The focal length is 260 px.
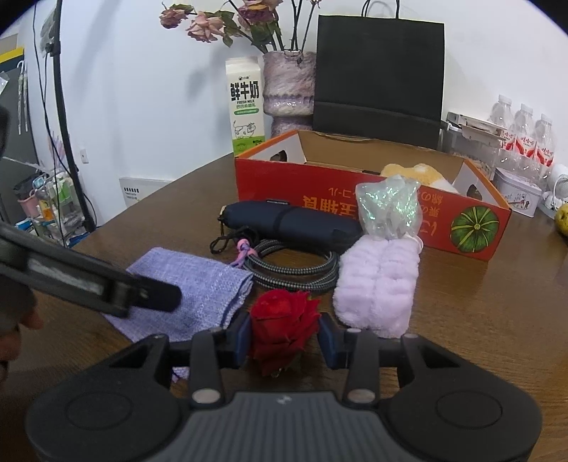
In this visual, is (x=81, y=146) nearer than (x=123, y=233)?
No

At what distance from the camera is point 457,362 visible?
0.064 metres

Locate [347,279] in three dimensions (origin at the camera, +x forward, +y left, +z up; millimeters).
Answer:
(178, -43, -16)

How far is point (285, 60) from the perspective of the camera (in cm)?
41.8

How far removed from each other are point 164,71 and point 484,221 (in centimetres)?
94.3

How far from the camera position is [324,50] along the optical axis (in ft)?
1.298

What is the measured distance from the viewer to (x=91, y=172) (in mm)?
1128

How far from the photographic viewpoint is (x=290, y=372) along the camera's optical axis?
15.8cm

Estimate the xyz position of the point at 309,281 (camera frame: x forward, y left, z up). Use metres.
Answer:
(0.222, -0.020, -0.022)

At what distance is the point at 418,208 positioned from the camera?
0.203 meters

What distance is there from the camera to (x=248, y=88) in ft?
1.497

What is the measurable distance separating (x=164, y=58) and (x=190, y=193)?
2.100 feet

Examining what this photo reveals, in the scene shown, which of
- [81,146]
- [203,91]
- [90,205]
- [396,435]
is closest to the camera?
[396,435]

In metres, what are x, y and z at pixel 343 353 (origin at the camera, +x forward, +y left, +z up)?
(0.094, -0.022, -0.037)

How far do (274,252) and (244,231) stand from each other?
0.037 m

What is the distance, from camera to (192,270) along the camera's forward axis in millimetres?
219

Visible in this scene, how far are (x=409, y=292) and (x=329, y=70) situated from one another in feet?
1.524

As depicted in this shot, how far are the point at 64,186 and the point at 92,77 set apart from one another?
0.646m

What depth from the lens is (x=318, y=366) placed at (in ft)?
0.529

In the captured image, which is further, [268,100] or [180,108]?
[180,108]

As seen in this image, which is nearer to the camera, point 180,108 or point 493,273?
point 493,273

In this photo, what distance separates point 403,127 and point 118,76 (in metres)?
1.056

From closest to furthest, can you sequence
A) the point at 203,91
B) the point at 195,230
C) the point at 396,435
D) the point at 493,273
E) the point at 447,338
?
the point at 396,435
the point at 447,338
the point at 493,273
the point at 195,230
the point at 203,91
